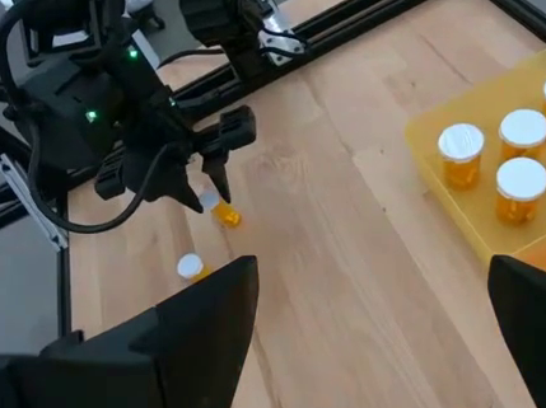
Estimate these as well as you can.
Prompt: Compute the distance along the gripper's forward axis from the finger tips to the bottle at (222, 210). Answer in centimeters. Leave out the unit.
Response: 36.8

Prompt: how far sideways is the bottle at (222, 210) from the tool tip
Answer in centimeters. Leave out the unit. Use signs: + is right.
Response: -14.6

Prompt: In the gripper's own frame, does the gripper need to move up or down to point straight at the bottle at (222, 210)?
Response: down

